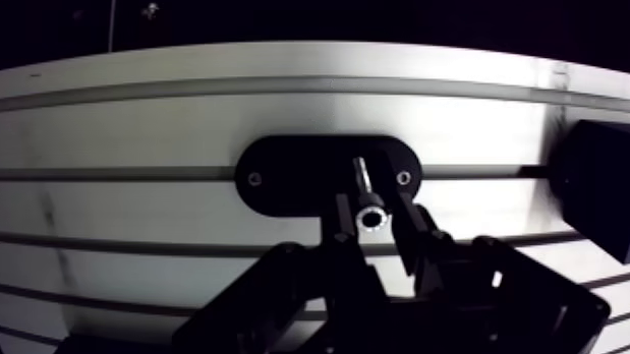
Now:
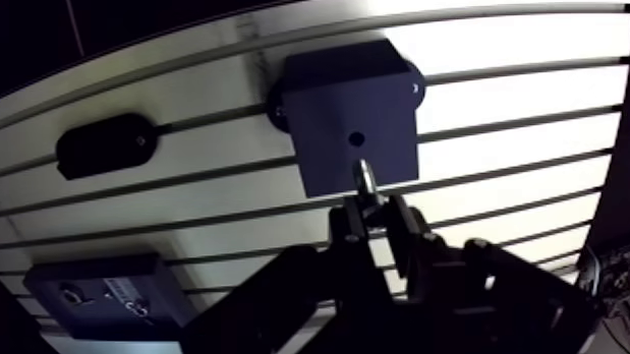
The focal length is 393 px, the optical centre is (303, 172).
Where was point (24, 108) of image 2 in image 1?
[201, 76]
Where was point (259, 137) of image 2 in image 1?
[528, 207]
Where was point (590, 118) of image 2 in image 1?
out of view
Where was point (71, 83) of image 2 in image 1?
[318, 64]
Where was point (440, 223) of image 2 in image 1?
[612, 320]
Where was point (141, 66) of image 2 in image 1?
[439, 77]
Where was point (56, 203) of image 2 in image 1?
[170, 252]
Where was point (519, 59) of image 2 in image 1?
out of view
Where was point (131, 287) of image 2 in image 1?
out of view
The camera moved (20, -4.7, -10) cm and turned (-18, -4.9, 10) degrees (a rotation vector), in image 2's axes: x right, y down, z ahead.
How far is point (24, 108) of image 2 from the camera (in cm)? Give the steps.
Match in image 1: (201, 76)
Lens distortion: too large to triangulate
Depth ≈ 28.5 cm
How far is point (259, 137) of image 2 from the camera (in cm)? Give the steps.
Match in image 1: (528, 207)
Lens distortion: too large to triangulate
Depth ≈ 30.8 cm
